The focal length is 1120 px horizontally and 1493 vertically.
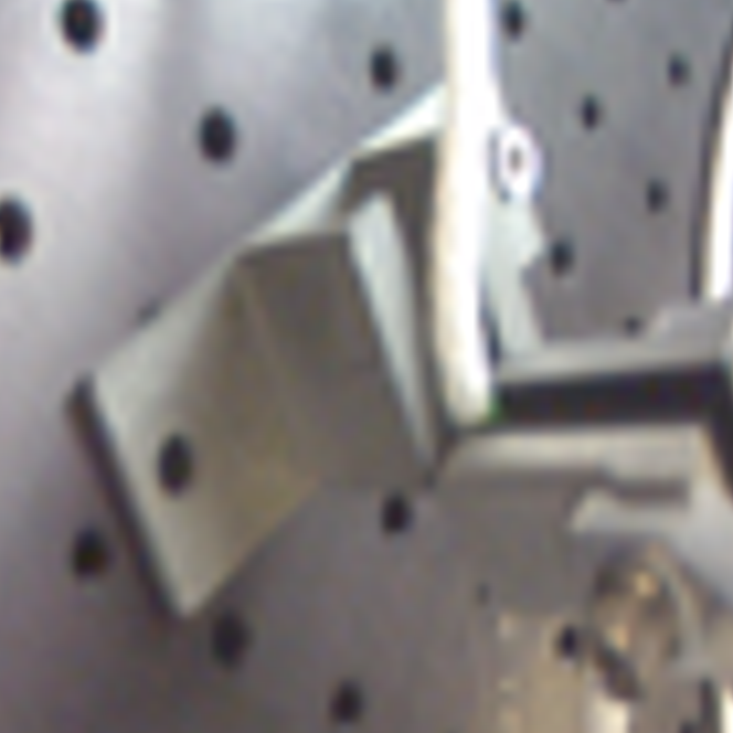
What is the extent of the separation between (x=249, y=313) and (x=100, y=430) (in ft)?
0.09

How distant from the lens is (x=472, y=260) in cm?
14.8

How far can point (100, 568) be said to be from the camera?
0.15 m

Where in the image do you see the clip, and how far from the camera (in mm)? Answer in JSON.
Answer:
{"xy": [313, 377], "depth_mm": 158}

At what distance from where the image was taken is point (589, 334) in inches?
8.59

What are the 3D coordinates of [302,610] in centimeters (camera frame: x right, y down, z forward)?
(-1.0, 2.8, 17.1)

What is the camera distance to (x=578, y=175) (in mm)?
217

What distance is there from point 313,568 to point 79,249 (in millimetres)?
53

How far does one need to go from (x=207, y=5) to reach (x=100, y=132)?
0.078 feet

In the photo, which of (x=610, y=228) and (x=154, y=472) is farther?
(x=610, y=228)

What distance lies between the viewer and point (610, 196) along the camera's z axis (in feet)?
0.73

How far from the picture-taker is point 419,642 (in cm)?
18.7

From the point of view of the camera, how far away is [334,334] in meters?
0.15

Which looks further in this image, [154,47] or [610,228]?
[610,228]

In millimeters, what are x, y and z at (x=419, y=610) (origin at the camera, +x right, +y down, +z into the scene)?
(9, 31, 187)

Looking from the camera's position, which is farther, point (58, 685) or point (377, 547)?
point (377, 547)

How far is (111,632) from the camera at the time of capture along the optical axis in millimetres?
150

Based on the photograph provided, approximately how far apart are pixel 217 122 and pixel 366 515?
53mm
